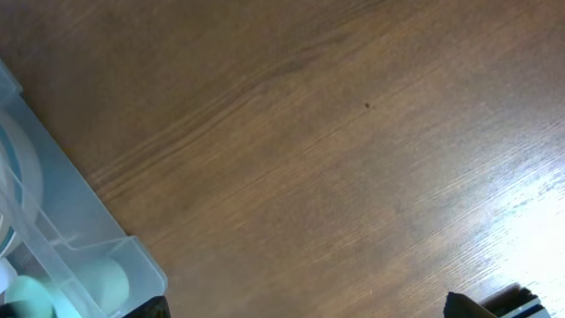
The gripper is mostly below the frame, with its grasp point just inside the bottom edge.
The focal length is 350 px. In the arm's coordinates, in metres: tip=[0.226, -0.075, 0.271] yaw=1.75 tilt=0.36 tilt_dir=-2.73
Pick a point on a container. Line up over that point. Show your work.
Container: at (39, 196)
Spot straight below the gripper: (323, 198)
Gap right in the picture ≈ -0.304 m
Gap up in the picture ≈ -0.001 m
Picture right, in the arm's axes = (cos(yaw), sin(yaw)) = (cos(1.75), sin(1.75)) = (-0.178, 0.984)
Picture up, in the arm's axes = (-sin(yaw), cos(yaw)) = (-0.984, -0.178)
Move = gap right · picture right + gap up · picture up = -0.304 · (-0.178, 0.984) + (-0.001) · (-0.984, -0.178) = (0.055, -0.299) m
Target = tip + move = (0.226, -0.075) + (0.055, -0.299) = (0.281, -0.374) m
Length of the move = √(0.055² + (-0.299)²) = 0.304 m
Lined up before moving (within 0.02 m)? 0.304 ≥ 0.02, so no
